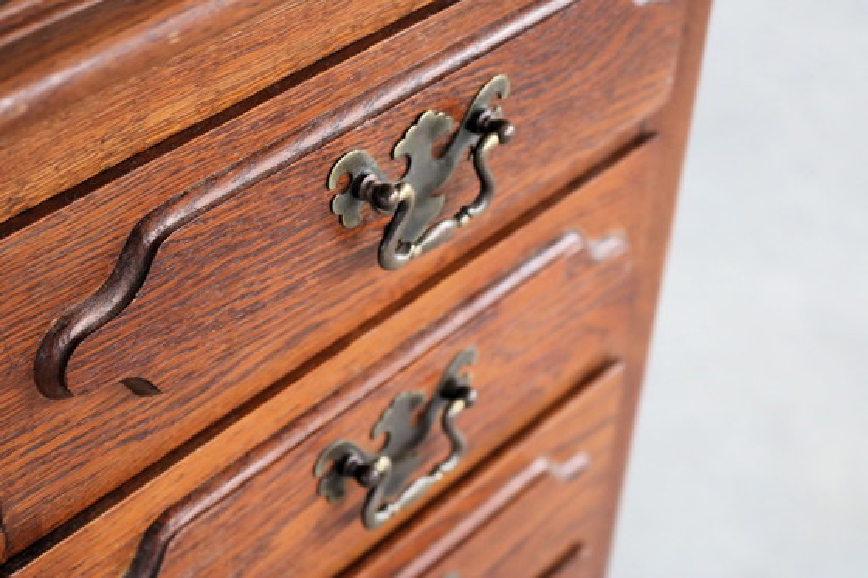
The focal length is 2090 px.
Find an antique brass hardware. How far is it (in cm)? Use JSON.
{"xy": [423, 178], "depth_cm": 81.7}
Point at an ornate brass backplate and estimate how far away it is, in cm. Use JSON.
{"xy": [400, 448], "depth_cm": 92.1}
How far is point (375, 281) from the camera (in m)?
0.839
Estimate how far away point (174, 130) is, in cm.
72.7
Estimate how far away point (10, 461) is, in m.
0.743
